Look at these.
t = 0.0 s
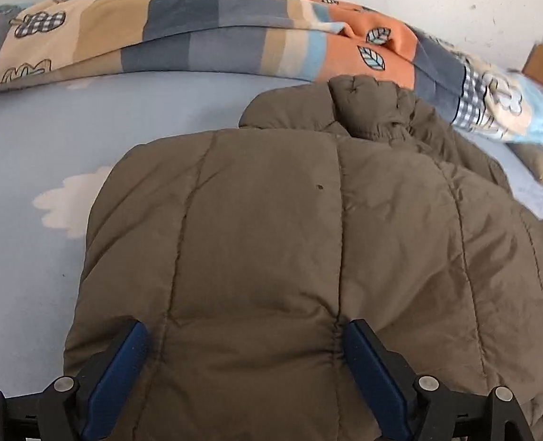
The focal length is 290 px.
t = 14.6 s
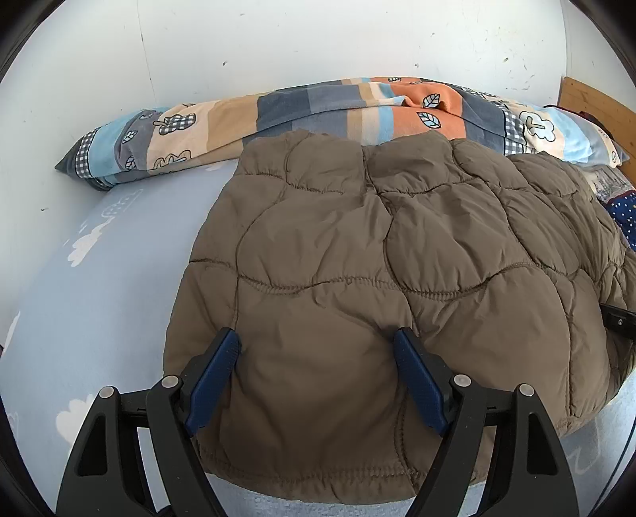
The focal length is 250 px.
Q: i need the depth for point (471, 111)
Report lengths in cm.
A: 38.6 cm
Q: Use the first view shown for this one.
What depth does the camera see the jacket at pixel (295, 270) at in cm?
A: 10.5 cm
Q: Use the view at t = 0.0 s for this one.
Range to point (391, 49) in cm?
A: 42.0 cm
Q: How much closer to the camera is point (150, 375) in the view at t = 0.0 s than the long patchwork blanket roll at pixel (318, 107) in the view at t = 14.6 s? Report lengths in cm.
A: 33.5 cm
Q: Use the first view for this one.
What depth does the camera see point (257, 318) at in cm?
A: 9.8 cm
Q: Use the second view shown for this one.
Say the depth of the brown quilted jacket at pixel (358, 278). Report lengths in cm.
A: 12.8 cm
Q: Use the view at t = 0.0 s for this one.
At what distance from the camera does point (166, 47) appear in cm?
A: 36.8 cm
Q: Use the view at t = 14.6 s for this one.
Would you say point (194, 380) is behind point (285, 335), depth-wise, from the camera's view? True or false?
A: false
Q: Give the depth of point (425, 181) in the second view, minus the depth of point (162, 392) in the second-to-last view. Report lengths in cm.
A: 9.1 cm
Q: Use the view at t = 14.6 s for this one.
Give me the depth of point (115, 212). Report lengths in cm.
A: 41.7 cm
